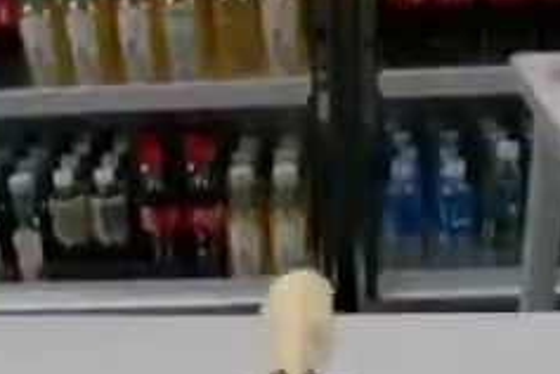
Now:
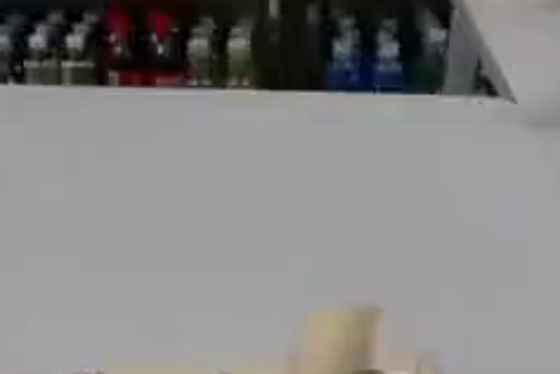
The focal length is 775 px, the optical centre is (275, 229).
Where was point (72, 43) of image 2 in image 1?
[100, 178]
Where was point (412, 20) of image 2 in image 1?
[475, 127]
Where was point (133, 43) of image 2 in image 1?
[167, 175]
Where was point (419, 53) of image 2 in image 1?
[487, 167]
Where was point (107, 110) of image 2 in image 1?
[143, 363]
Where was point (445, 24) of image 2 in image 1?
[517, 137]
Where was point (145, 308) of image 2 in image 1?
out of view
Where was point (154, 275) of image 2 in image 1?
out of view
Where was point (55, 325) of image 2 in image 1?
out of view
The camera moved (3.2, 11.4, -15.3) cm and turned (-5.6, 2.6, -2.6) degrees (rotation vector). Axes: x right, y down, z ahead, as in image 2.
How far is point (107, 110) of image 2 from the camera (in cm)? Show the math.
Match in image 1: (143, 363)
Lens distortion: small
Without the rotation = (143, 363) rotated by (5.6, -2.6, 2.6) degrees = (104, 280)
Parallax in y = 280 − 110 = 170 px
Pixels from centre = 280 − 229 = 51 px
Depth = (focal length × move down − pixels from centre × move ahead) / parallax = (775 × 11.4 − 51 × (-15.3)) / 170 = (8835 − (-780.3)) / 170 = 9615.3 / 170 = 56.6 cm
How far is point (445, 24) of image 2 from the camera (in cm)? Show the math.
Match in image 1: (517, 137)
Lens distortion: small
Without the rotation = (517, 137) rotated by (5.6, -2.6, 2.6) degrees = (488, 71)
Parallax in y = 71 − 24 = 47 px
Pixels from centre = 71 − 229 = -158 px
Depth = (focal length × move down − pixels from centre × move ahead) / parallax = (775 × 11.4 − (-158) × (-15.3)) / 47 = (8835 − 2417.4) / 47 = 6417.6 / 47 = 136.5 cm
